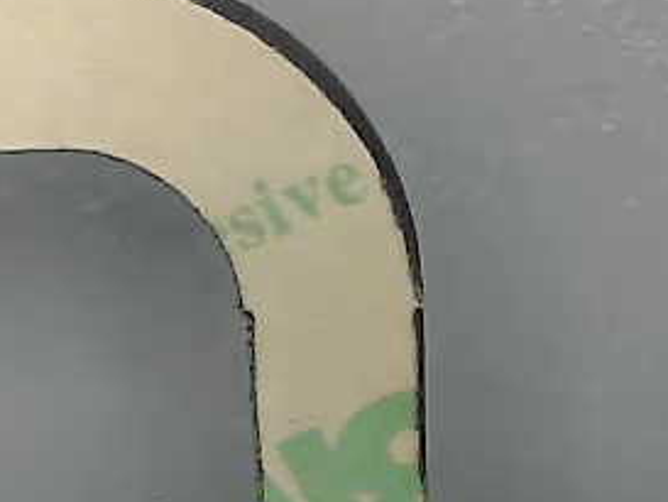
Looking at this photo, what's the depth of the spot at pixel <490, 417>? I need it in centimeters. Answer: 16.5 centimeters
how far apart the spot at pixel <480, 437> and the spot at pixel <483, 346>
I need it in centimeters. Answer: 1.0 centimeters
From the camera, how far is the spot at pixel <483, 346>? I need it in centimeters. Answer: 16.2 centimeters
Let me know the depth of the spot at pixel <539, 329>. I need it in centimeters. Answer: 16.1 centimeters
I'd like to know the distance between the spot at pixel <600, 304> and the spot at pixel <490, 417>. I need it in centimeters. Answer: 1.6 centimeters
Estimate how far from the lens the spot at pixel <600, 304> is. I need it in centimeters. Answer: 16.0 centimeters
